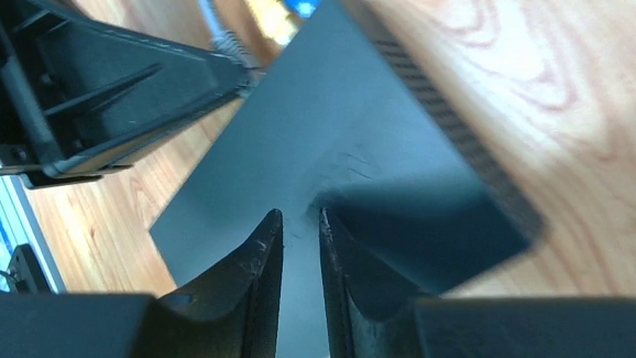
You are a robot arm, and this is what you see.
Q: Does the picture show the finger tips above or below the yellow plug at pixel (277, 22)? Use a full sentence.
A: In the picture, the finger tips are below the yellow plug at pixel (277, 22).
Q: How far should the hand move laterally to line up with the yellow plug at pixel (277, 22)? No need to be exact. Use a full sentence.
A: The off-center distance of the yellow plug at pixel (277, 22) from the gripper centerline is 9 mm to the left.
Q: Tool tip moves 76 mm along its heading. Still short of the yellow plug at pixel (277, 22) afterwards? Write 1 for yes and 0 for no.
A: 0
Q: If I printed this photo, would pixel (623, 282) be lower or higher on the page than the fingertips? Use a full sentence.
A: Pixel (623, 282) is lower in the photo.
